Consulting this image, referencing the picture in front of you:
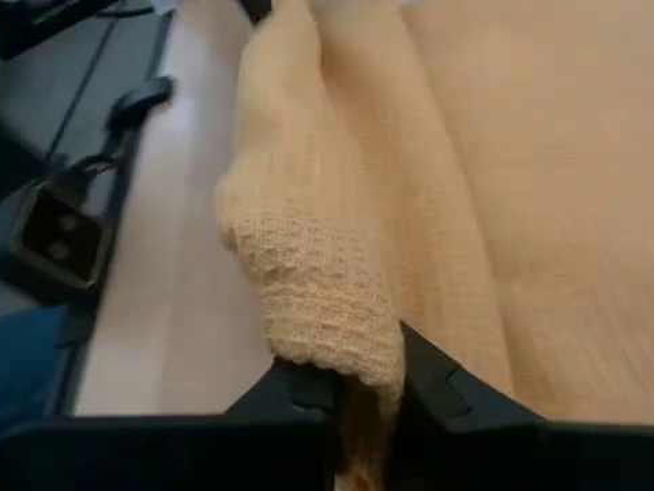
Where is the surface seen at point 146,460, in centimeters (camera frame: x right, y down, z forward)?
(-1.5, 1.7, 3.5)

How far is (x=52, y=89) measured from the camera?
2.679 meters

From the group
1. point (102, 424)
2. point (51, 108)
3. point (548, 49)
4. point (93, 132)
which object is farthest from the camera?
point (51, 108)

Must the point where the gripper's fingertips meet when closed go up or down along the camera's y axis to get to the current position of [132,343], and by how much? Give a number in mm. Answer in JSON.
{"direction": "down", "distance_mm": 25}

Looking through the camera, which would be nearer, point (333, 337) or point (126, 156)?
point (333, 337)

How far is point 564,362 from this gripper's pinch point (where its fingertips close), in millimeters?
63

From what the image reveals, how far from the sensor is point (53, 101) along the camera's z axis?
2553 millimetres

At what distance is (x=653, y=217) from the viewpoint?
14.1cm

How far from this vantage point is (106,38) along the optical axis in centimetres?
282.6

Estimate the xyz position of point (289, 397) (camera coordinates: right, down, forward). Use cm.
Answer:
(-0.5, 2.2, 6.3)

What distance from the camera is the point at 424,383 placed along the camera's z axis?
0.224ft

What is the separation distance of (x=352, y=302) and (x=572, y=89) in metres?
0.155

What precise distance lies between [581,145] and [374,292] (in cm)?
12.5

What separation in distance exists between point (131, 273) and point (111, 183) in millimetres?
87

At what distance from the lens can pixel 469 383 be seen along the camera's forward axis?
6.8 cm

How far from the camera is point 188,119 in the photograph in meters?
0.289

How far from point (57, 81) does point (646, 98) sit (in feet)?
10.787

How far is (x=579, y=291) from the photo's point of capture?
136mm

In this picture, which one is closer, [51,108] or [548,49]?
[548,49]

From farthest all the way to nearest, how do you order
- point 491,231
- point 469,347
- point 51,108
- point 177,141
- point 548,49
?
point 51,108, point 177,141, point 548,49, point 491,231, point 469,347

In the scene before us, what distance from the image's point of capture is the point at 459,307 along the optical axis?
12.4cm

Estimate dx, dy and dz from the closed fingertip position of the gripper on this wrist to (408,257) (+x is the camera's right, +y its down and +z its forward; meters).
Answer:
(0.016, -0.015, 0.021)

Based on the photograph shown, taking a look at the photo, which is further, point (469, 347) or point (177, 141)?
point (177, 141)

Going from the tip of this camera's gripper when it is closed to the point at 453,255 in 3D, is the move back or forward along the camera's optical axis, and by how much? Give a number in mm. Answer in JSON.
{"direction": "forward", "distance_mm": 23}

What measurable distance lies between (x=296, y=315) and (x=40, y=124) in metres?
2.932

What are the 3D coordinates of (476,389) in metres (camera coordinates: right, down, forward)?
(0.022, 0.022, 0.067)

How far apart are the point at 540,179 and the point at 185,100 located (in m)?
0.238
